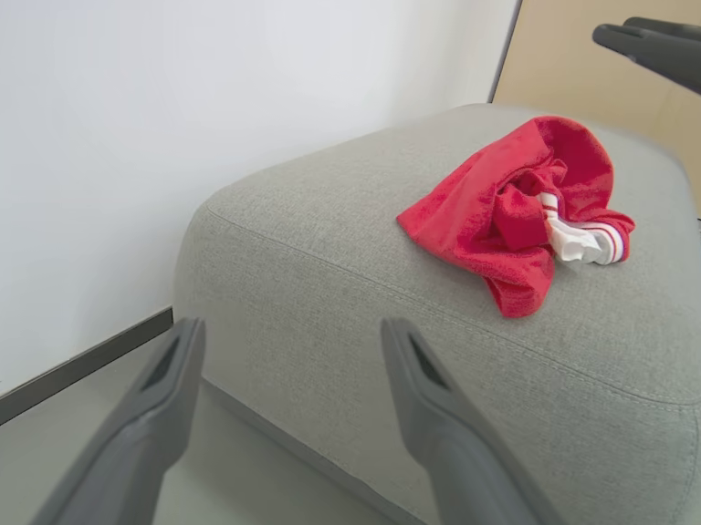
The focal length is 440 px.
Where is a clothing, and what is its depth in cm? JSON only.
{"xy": [516, 210], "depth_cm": 35.9}
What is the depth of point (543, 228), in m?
0.36
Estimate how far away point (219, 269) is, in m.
0.50
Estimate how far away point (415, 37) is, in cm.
118.1
